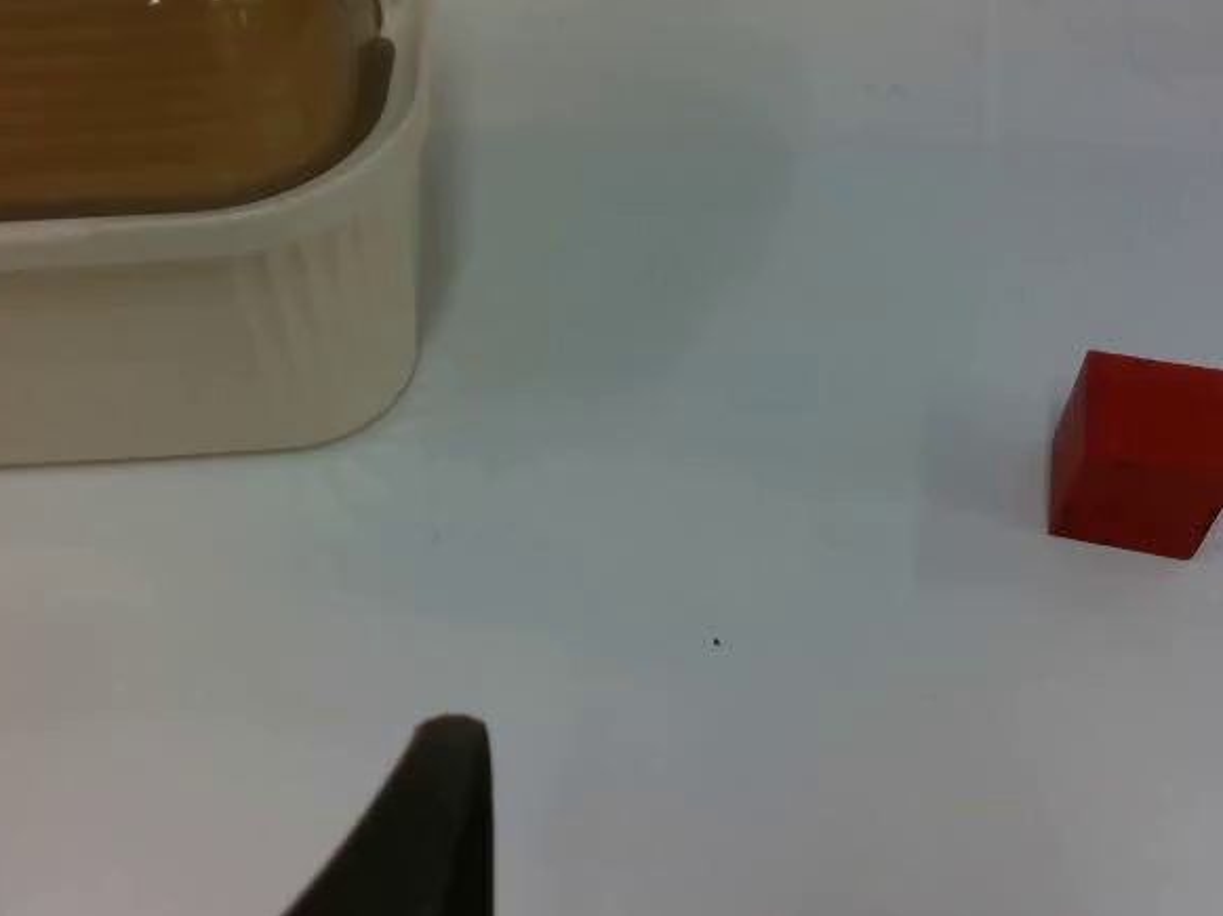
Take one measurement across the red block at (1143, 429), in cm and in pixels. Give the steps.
Real span ≈ 6.7 cm
Edge pixels: (1126, 547), (1153, 360)
Apparent span = √((1153 - 1126)² + (547 - 360)²) = 189 px
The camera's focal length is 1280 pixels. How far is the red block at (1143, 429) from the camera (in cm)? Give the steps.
Distance from the camera = focal length × real span / apparent span = 1280 × 6.7 / 189 = 45.4 cm
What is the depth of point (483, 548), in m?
0.473
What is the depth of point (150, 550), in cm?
47.9
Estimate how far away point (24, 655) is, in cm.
45.1
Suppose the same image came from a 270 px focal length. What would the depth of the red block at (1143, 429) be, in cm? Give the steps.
Distance from the camera = focal length × real span / apparent span = 270 × 6.7 / 189 = 9.6 cm
